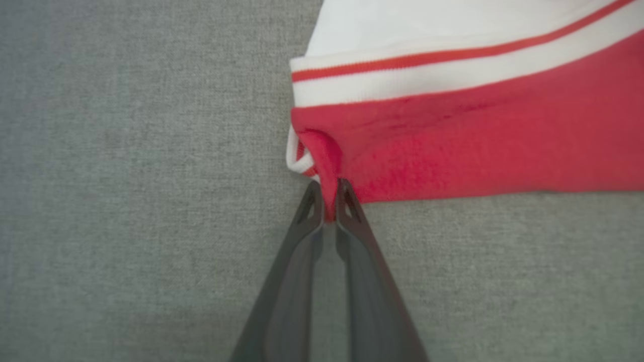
Give an estimate of the distance between the point at (280, 218) and the point at (455, 175). [cm]
6.8
Kindly provide the distance between the point at (101, 225) and the point at (431, 159). [cm]
13.7
The point at (579, 218) and the point at (590, 250): distance in cm?
1.3
Give the depth of the point at (590, 250) relative to the camera. [cm]
8.7
Tell me the distance from the viewpoint to the point at (431, 159). [cm]
9.3
What's the depth of the point at (547, 18) in this frame in cm?
9.7
